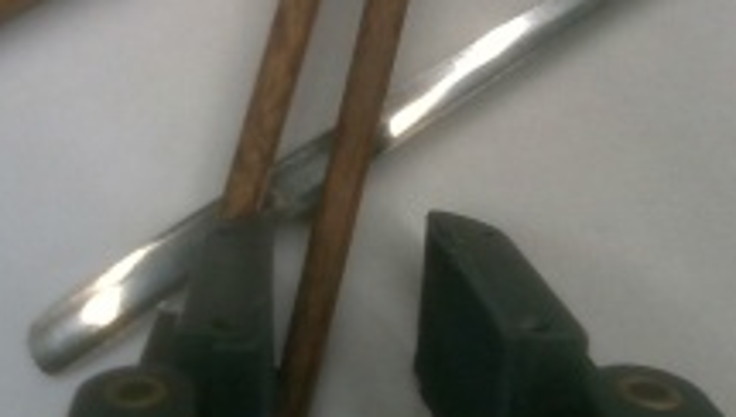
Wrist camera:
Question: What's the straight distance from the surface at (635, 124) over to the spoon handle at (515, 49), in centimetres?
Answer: Roughly 2.2 cm.

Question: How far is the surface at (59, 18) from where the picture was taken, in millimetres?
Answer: The camera is 120 mm from the surface at (59, 18).

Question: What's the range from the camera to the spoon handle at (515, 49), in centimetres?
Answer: 12.0 cm from the camera.

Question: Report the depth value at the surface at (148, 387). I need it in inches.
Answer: It's 2.6 in away.

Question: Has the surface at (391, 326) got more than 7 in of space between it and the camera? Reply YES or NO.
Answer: NO

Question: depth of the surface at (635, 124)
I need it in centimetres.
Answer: It's about 12.1 cm away.

